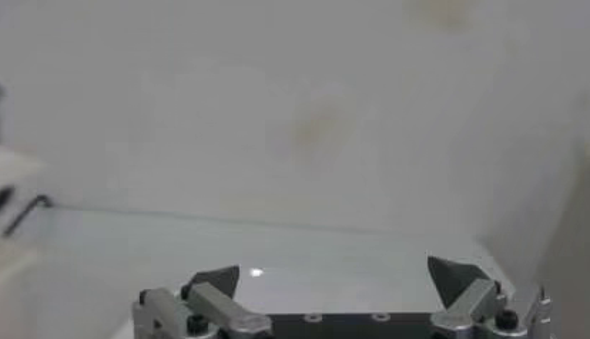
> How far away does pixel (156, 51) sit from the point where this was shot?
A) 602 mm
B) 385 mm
A) 602 mm
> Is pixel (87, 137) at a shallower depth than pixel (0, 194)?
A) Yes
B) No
B) No
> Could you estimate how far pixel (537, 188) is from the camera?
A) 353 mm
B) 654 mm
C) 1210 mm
B) 654 mm
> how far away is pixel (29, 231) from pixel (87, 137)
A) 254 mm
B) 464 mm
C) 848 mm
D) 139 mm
D) 139 mm
